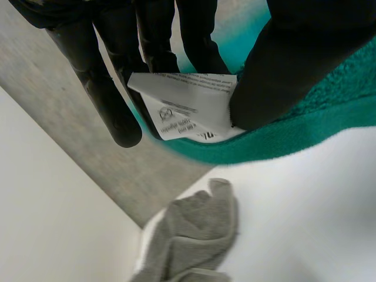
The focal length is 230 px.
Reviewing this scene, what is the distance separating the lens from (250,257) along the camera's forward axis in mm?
344

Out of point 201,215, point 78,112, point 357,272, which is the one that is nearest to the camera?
point 357,272

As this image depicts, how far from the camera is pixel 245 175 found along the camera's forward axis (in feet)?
1.82

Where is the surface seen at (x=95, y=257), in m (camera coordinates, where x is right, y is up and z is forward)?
(-0.203, -0.250, 0.502)

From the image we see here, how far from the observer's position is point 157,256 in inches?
15.80

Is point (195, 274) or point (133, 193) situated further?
point (133, 193)

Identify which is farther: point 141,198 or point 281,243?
point 141,198

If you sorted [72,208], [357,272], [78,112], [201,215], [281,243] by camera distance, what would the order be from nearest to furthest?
[357,272]
[281,243]
[201,215]
[72,208]
[78,112]

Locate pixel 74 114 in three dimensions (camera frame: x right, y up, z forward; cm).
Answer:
(-33.1, 8.2, 66.7)

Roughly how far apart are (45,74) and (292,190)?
26.94 inches

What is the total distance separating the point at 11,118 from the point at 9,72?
142 millimetres

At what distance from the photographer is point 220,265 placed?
14.68 inches

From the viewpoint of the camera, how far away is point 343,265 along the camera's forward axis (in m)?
0.25

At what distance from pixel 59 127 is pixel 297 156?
63.4 cm

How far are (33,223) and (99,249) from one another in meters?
0.15

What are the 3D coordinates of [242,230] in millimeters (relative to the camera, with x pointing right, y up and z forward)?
(96, -153, 405)

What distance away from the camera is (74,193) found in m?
0.60

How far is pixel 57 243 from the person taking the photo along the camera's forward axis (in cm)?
45.6

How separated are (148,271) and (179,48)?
57.0 cm

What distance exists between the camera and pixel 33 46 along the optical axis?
2.039 ft

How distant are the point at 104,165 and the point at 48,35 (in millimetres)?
392

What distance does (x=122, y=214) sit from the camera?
70.5 cm
